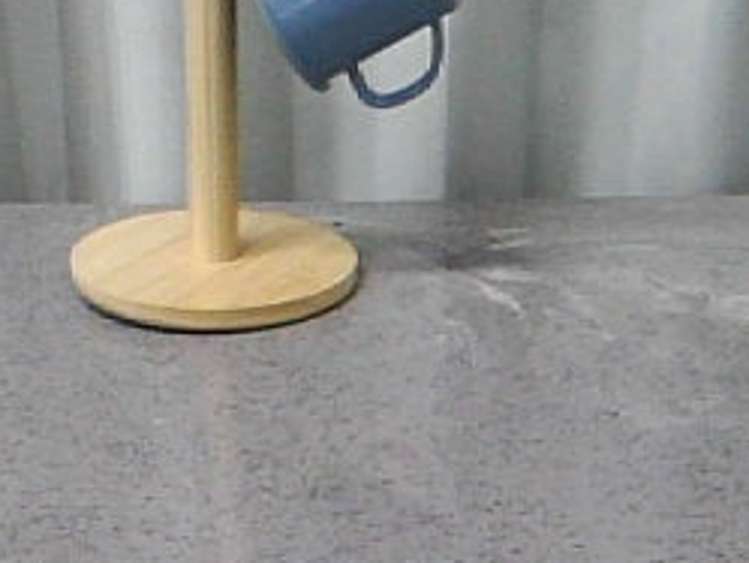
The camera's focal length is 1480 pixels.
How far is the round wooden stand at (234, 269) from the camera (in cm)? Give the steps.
Real size: about 12.3 cm
Edge pixels: (73, 269), (356, 269)
Size in pixels = 356 - 73 = 283 px
Depth = focal length * real size / size in pixels = 1480 * 12.3 / 283 = 64.3 cm
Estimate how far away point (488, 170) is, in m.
0.80
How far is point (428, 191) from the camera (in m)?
0.79
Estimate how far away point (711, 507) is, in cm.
47.0
